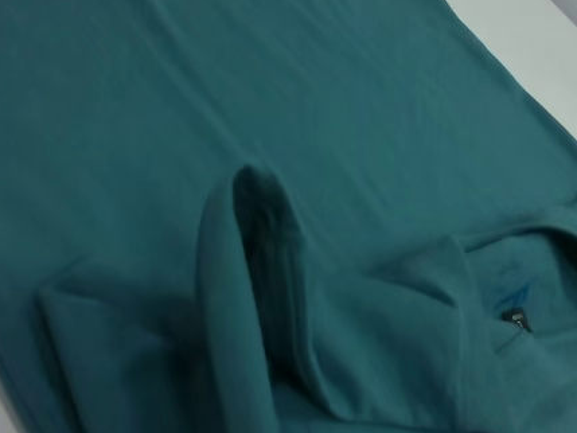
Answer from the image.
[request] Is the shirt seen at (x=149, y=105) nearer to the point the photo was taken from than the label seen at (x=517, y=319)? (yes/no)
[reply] Yes
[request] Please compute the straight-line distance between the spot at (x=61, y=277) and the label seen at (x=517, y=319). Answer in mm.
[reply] About 252 millimeters, straight-line.
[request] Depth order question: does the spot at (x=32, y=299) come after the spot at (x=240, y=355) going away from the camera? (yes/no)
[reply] Yes
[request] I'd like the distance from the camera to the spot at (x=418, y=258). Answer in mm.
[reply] Roughly 364 millimeters.
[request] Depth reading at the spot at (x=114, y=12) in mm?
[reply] Roughly 397 millimeters.
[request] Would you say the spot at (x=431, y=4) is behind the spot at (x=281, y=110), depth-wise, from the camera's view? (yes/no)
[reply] Yes
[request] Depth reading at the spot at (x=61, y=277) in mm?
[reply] Estimated at 256 millimeters.
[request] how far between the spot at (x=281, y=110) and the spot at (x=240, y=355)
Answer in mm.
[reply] Straight line: 229 millimeters.
